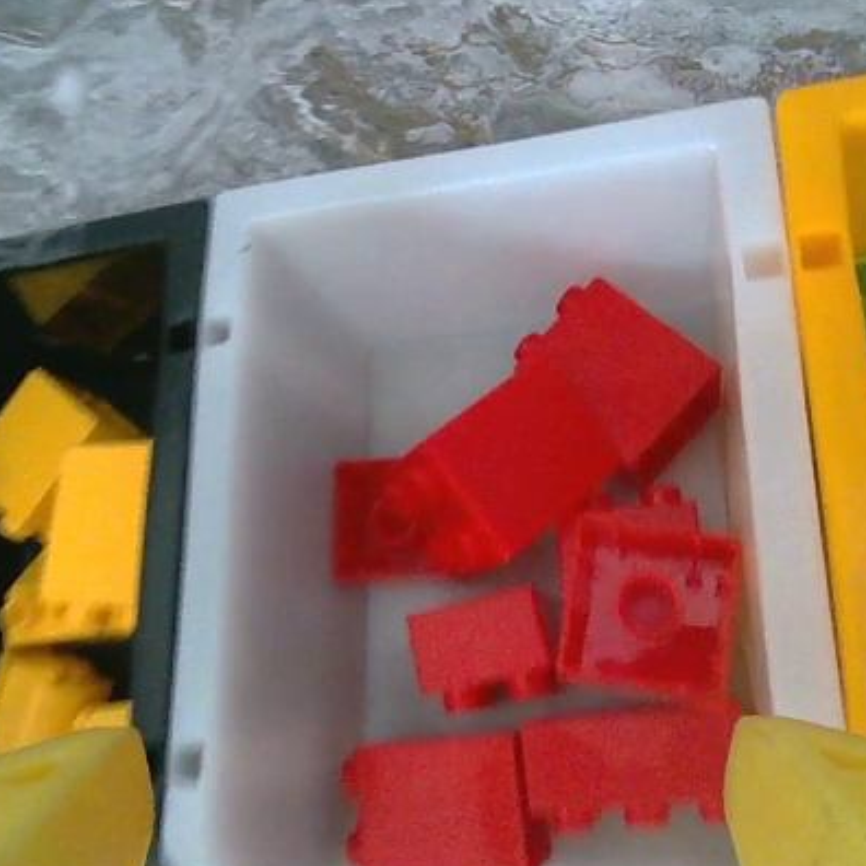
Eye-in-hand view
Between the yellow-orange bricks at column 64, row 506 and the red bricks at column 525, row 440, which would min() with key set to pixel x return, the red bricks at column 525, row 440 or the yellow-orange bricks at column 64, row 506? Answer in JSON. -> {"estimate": "the yellow-orange bricks"}
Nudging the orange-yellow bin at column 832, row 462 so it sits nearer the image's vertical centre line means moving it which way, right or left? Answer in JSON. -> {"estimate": "left"}
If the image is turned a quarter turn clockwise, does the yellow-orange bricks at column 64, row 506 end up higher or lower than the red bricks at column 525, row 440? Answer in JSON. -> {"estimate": "higher"}
